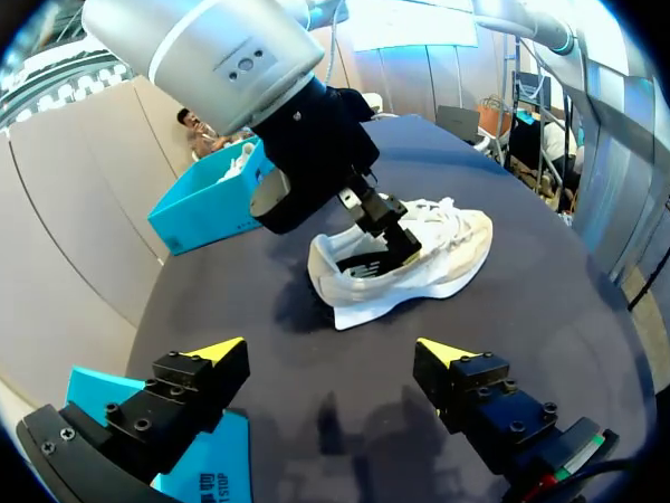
Operator: Depth check: is point <369, 290> in front of point <225, 331> from the camera's point of view?
Robot: Yes.
Operator: depth of point <359, 76>
Tell me briefly.
Robot: Approximately 182.7 cm.
Operator: distance from camera to point <405, 299>? Tell me briefly.
Robot: About 30.1 cm.
Operator: Can you tell how far the shoe seen at <419, 264> is from the camera? Tell me briefly.
Robot: Looks like 26.2 cm.
Operator: Distance of the shoe seen at <419, 264> relative to point <359, 276>? Tell me briefly.
Robot: About 8.5 cm, straight-line.
